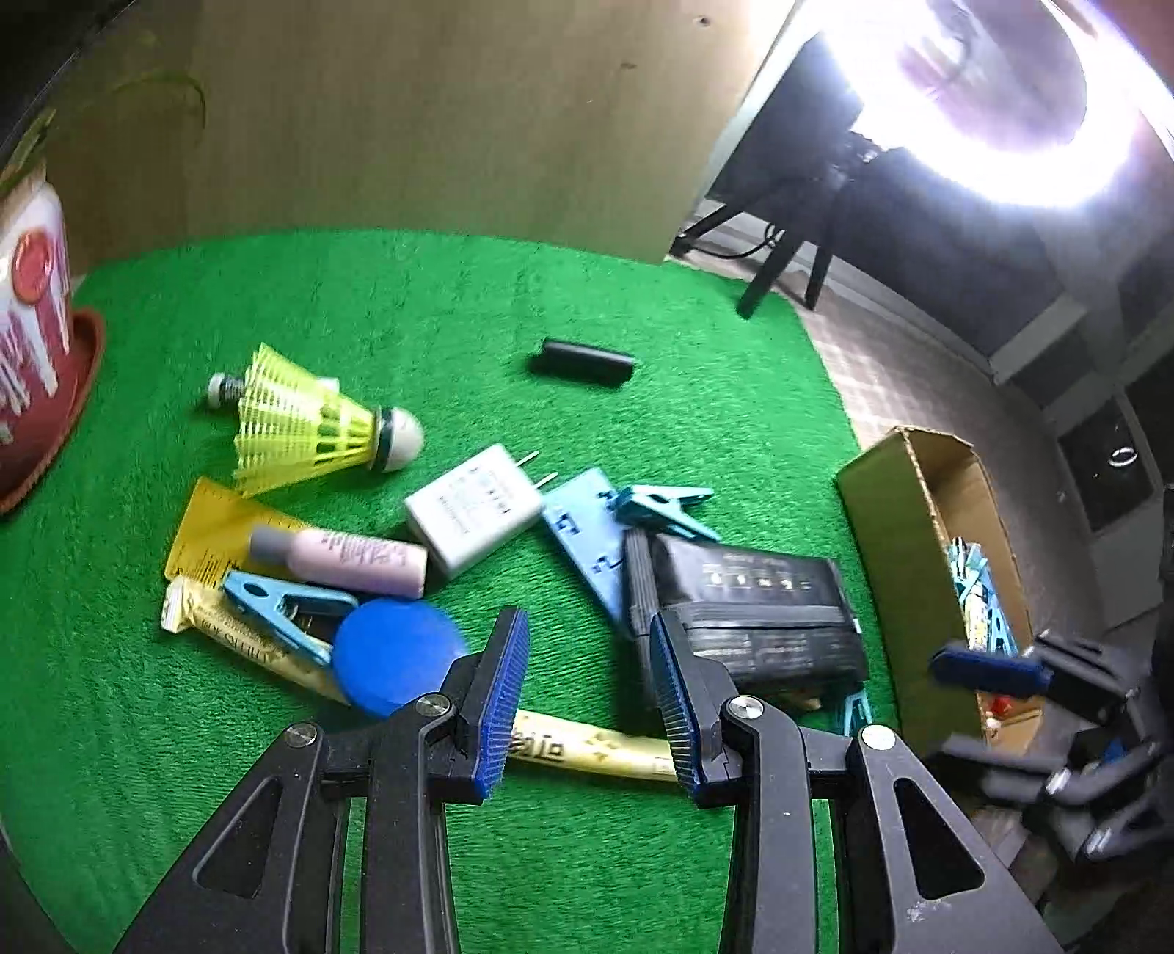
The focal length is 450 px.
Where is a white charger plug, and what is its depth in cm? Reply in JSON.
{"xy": [474, 511], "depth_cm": 16.7}
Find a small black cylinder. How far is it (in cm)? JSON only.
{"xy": [584, 362], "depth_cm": 23.4}
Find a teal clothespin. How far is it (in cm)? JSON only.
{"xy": [279, 613], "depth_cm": 13.0}
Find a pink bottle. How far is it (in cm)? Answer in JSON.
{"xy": [345, 562], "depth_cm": 14.4}
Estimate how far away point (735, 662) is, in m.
0.169
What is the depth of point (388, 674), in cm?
13.1
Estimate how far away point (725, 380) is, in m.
0.285
